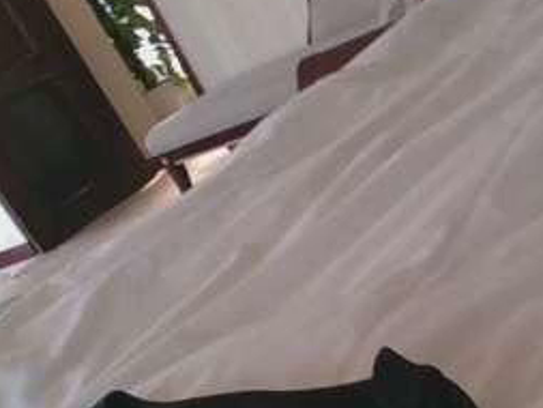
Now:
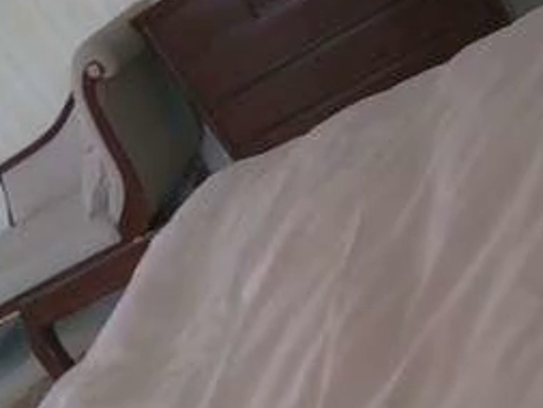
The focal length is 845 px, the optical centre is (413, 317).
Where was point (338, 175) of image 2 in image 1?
out of view
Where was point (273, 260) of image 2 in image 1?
out of view
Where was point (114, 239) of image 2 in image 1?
hidden
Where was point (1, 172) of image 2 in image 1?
out of view
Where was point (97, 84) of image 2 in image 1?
out of view
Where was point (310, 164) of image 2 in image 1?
out of view
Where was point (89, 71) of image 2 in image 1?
out of view
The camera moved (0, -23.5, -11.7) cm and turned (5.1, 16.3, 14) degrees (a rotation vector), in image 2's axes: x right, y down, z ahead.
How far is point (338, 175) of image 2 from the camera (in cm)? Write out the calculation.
In image 1: out of view, so can't triangulate
Depth: about 122.0 cm
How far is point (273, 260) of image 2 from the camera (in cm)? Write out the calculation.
In image 1: out of view, so can't triangulate
Depth: about 109.4 cm
